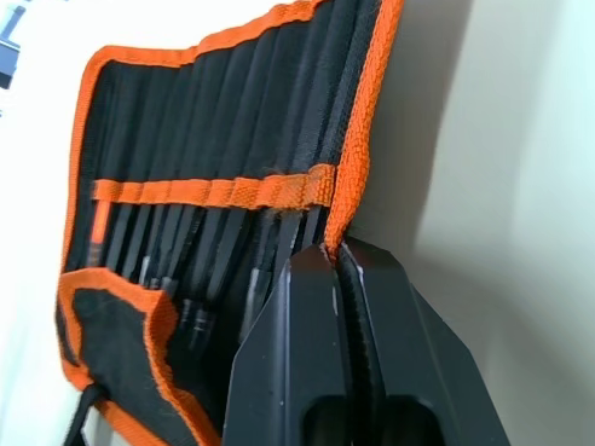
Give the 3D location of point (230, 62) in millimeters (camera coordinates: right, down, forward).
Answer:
(-23, -55, 164)

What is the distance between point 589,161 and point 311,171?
55 millimetres

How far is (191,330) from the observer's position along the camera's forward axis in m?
0.140

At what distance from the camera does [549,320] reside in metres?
0.081

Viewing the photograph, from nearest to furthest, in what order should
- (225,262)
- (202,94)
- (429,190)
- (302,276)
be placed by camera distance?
(302,276), (429,190), (225,262), (202,94)

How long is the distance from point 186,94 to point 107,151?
0.172 feet

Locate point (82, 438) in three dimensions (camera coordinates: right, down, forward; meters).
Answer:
(-0.081, 0.081, 0.179)

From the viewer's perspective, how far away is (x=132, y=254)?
0.183 metres

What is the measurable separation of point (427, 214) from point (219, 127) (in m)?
0.082

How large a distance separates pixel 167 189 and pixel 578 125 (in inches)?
5.16

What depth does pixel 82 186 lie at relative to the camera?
0.221 m

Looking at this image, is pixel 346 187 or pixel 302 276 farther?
pixel 346 187

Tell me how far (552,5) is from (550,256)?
5.1cm

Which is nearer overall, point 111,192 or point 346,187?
point 346,187

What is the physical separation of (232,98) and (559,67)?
0.094 metres

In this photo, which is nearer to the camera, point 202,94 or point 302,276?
point 302,276

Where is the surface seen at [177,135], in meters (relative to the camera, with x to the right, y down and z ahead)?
(-0.045, -0.032, 0.180)

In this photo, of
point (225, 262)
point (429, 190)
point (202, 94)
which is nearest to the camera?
point (429, 190)

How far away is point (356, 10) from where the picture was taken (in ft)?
0.376

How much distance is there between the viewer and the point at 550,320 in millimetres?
81

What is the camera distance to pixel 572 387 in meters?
0.076

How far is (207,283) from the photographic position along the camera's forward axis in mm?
140

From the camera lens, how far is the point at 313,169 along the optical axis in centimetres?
11.2
